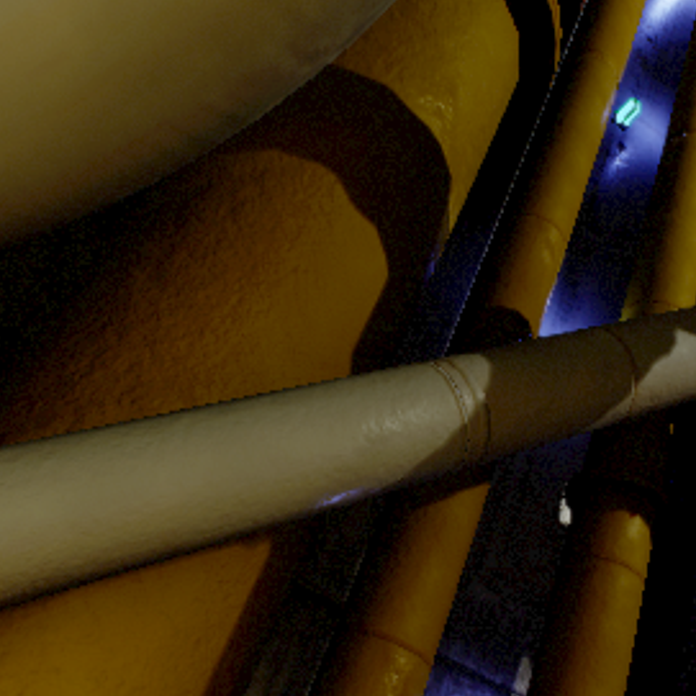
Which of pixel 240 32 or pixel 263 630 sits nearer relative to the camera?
pixel 240 32

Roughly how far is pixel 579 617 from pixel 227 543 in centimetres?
104

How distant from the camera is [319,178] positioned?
2.00 meters

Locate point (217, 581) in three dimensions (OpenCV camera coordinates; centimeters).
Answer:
(-23, 43, 151)

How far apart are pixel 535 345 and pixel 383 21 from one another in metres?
1.09

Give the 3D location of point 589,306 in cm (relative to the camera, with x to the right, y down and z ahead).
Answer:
(97, -15, 319)

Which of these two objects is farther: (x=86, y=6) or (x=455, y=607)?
(x=455, y=607)

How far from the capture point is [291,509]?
1.49m

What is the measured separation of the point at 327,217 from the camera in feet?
6.41

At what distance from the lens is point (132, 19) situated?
1.04 m

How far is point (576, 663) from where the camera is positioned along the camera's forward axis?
6.48 feet

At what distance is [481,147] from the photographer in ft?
8.43

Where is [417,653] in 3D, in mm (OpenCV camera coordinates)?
(166, 710, 1829)

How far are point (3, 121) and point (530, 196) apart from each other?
6.47ft

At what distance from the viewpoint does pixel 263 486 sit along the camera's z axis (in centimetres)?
144

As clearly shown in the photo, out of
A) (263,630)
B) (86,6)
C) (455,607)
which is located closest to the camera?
(86,6)

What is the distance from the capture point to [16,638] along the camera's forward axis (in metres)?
1.31

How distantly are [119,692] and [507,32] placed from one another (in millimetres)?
2261

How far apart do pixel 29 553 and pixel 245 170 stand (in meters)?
1.03

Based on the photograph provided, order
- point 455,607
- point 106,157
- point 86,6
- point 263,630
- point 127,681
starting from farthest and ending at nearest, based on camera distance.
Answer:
point 455,607 → point 263,630 → point 127,681 → point 106,157 → point 86,6

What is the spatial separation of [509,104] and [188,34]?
7.13 ft

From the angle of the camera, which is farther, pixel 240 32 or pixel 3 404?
pixel 3 404

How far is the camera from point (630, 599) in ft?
6.89
